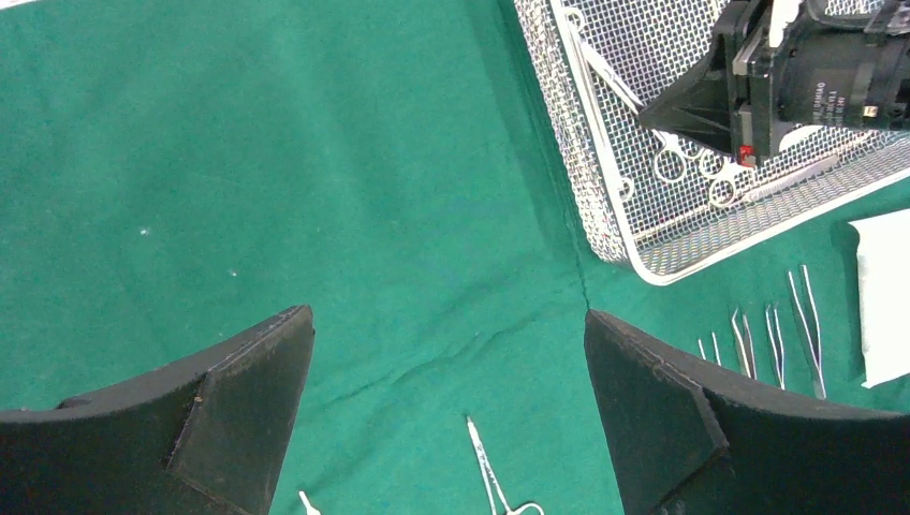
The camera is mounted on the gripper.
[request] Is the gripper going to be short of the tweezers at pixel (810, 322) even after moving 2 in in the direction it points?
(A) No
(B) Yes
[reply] (B) Yes
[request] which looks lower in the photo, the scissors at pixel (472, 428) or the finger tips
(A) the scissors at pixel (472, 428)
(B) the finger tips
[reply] (A) the scissors at pixel (472, 428)
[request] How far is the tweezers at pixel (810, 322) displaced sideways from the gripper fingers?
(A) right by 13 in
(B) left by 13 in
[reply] (A) right by 13 in
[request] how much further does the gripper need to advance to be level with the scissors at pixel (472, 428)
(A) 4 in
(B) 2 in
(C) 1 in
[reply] (B) 2 in
